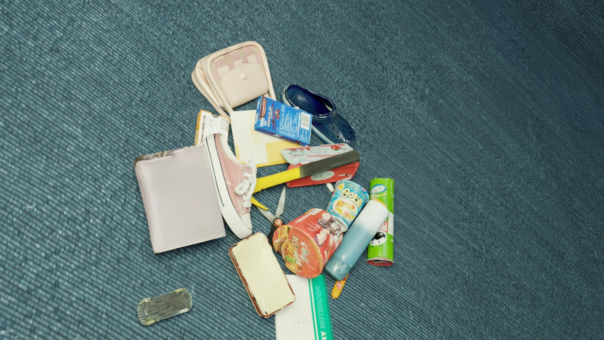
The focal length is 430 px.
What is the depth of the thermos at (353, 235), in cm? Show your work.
Opposite edges: (381, 203), (331, 275)
Physical size parallel to the image plane ≈ 22.1 cm
Apparent size = √((381 − 331)² + (275 − 203)²) = 88 px
Distance = focal length × physical size / apparent size = 430 × 22.1 / 88 = 108.0 cm
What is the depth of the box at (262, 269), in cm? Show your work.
Opposite edges: (244, 238), (279, 310)
Physical size parallel to the image plane ≈ 17.2 cm
Apparent size = √((279 − 244)² + (310 − 238)²) = 80 px
Distance = focal length × physical size / apparent size = 430 × 17.2 / 80 = 92.5 cm
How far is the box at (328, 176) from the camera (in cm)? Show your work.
Opposite edges: (288, 169), (358, 162)
Physical size parallel to the image plane ≈ 18.4 cm
Apparent size = √((358 − 288)² + (169 − 162)²) = 70 px
Distance = focal length × physical size / apparent size = 430 × 18.4 / 70 = 113.0 cm
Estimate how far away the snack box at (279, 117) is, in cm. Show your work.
Opposite edges: (255, 112), (310, 129)
Physical size parallel to the image plane ≈ 14.7 cm
Apparent size = √((310 − 255)² + (129 − 112)²) = 58 px
Distance = focal length × physical size / apparent size = 430 × 14.7 / 58 = 109.0 cm
